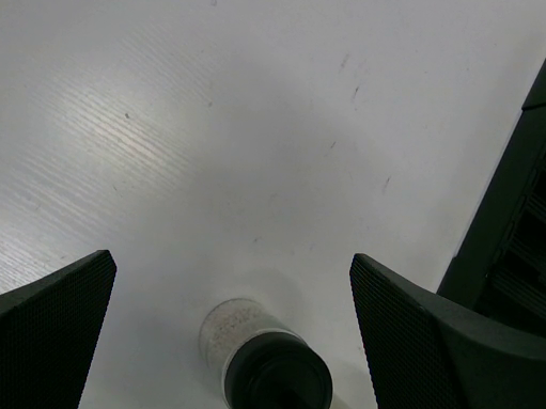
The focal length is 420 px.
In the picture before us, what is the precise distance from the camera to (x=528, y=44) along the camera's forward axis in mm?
438

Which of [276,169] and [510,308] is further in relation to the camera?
[510,308]

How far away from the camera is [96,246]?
0.30 meters

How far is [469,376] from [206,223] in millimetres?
274

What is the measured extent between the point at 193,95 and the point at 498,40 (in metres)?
0.31

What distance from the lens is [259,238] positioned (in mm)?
345

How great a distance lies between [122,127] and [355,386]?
11.78 inches

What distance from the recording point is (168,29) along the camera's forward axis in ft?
1.04

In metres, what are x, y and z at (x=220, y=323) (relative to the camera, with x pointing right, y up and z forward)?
(-0.039, -0.087, 0.304)

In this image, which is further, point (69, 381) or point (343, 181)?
point (343, 181)

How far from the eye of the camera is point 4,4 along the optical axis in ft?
0.92

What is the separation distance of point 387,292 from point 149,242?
0.785 feet

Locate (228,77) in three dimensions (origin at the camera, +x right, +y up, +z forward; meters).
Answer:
(-0.036, 0.102, 0.333)

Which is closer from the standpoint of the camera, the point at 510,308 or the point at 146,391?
the point at 146,391

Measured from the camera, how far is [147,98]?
1.026 feet

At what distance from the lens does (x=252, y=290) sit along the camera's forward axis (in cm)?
34.5

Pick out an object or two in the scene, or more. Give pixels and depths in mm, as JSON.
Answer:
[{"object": "loose jars", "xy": [268, 379], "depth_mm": 234}]

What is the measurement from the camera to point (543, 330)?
0.42 m
